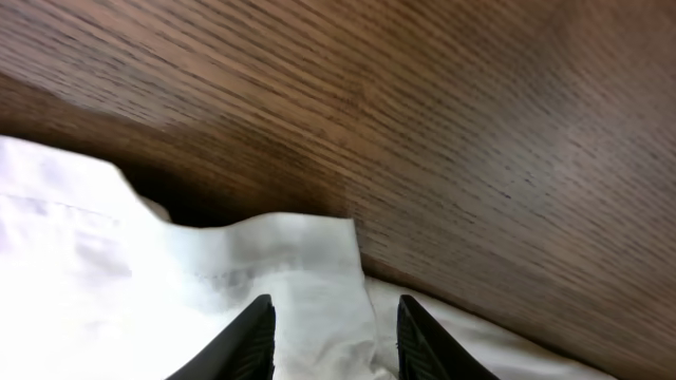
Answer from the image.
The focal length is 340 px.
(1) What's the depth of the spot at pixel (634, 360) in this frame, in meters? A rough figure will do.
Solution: About 0.18m
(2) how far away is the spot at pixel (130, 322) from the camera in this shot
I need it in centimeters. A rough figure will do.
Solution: About 14cm
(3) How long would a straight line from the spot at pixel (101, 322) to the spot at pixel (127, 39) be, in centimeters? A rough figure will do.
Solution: About 11cm
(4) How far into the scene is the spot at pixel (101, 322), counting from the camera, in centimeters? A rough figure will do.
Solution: About 13cm
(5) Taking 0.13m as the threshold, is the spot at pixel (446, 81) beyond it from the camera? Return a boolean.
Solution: False
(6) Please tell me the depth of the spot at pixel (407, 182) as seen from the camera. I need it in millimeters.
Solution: About 115mm
